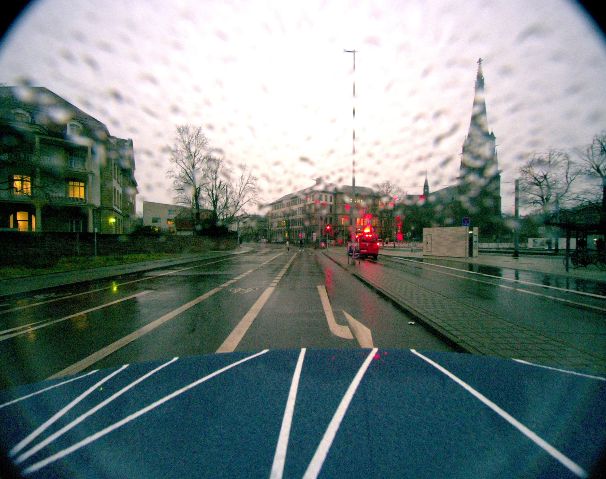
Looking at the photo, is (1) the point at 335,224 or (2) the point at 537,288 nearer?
(2) the point at 537,288

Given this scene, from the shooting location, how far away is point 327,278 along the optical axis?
9122 mm

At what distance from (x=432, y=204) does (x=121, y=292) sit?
76.0 meters

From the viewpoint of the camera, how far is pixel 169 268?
13990 millimetres

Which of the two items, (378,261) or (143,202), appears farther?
(143,202)

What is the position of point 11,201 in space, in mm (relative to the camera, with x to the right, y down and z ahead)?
(-33493, -4612, 24385)

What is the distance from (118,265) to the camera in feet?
44.6

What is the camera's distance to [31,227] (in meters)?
27.2

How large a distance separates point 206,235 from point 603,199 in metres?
68.4

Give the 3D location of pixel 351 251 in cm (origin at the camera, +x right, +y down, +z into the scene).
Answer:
(273, 55, 1215)

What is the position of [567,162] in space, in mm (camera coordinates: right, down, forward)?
(51162, -15374, 41321)

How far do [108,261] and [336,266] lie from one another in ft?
50.8

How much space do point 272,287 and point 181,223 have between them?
64.5 meters

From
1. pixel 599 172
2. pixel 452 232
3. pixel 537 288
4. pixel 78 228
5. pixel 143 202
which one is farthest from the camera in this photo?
pixel 143 202

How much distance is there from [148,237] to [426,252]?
1202 inches

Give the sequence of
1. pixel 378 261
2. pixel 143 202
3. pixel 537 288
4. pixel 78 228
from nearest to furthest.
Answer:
pixel 537 288
pixel 378 261
pixel 78 228
pixel 143 202

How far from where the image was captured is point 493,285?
317 inches

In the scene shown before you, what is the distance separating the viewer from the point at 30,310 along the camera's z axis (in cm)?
568

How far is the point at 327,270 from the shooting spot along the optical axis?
11.6 m

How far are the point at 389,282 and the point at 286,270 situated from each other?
19.4 feet

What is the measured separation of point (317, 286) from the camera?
7.73m

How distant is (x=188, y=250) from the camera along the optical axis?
28.9 m

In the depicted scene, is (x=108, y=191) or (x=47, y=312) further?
(x=108, y=191)
